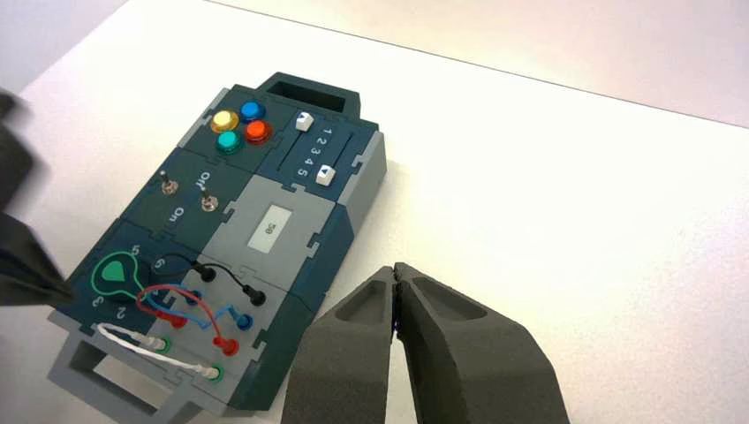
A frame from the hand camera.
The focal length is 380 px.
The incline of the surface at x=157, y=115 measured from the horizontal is 0 deg.
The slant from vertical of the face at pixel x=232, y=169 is 89 deg.
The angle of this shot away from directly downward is 29 deg.
